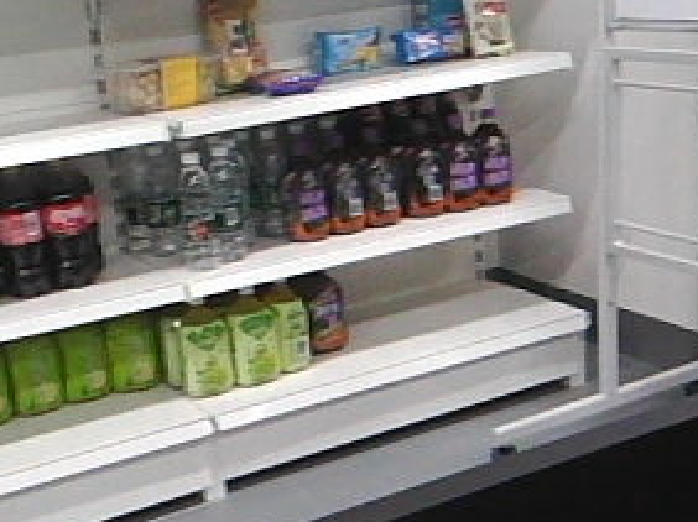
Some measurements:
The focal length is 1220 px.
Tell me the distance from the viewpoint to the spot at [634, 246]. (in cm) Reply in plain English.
From where the picture was taken, the spot at [634, 246] is about 237.3 cm away.
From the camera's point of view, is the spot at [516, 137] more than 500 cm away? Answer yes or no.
no
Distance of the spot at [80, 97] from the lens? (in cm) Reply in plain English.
The camera is separated from the spot at [80, 97] by 241.7 cm.
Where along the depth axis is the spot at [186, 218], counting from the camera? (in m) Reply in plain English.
The distance between the lens and the spot at [186, 218] is 2.300 m.
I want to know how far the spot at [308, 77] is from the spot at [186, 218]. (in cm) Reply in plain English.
The Euclidean distance from the spot at [308, 77] to the spot at [186, 218] measures 37.3 cm.
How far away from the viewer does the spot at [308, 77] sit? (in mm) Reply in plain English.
From the viewpoint of this photo, the spot at [308, 77] is 2408 mm away.
